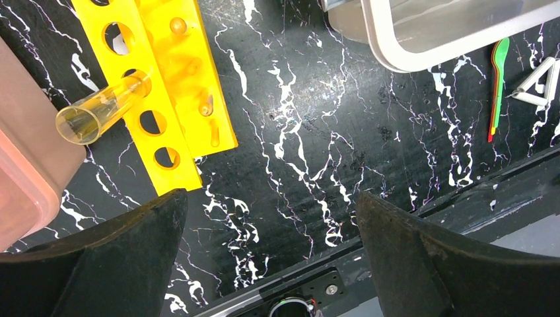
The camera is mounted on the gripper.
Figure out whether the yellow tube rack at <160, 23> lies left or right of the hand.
left
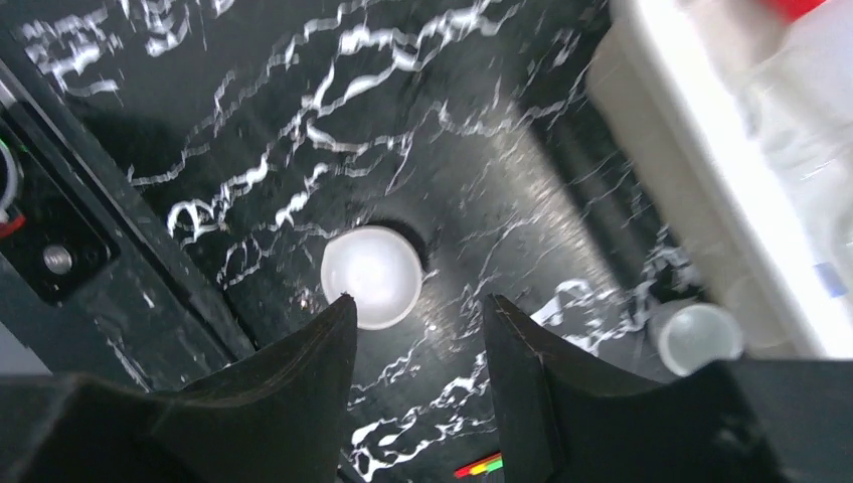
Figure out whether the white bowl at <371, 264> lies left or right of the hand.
left
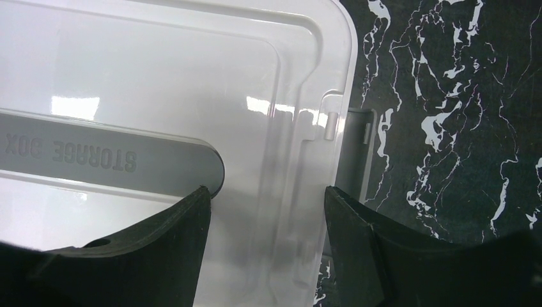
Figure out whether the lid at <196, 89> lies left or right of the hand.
left
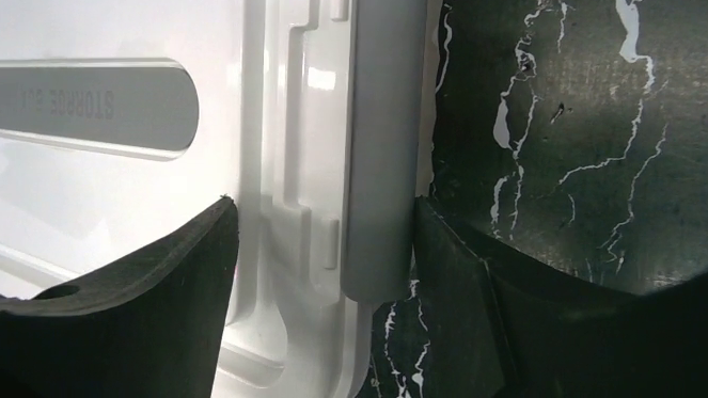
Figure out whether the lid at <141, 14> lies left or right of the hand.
left
